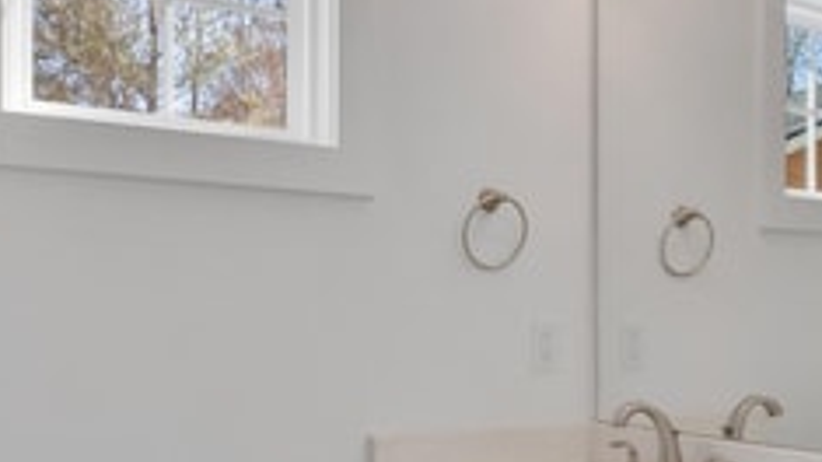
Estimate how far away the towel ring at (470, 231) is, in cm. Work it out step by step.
Opposite edges: (494, 187), (494, 272)
Actual size ~ 18.1 cm
Size in pixels = 272 - 187 = 85 px
Focal length ~ 920 px
Distance = focal length * actual size / size in pixels = 920 * 18.1 / 85 = 195.9 cm
